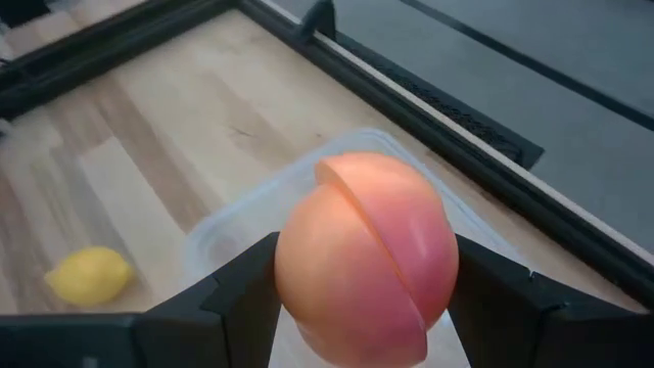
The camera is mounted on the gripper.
**Tell me how far into the scene point (x=50, y=178) sits, measured from the camera. Reply in plain English.**
I'd estimate 32.7 centimeters.

**Estimate depth: point (x=477, y=350). Reply in plain English.**
It's roughly 8.0 centimeters from the lens.

**Next, the distance between the tupperware seen at (x=230, y=225) and point (x=231, y=62). Reply in plain English.**
Roughly 25.7 centimeters in a straight line.

**between point (x=541, y=242) and the tupperware seen at (x=230, y=225) which is further from camera
Reply in plain English.**
It would be point (x=541, y=242).

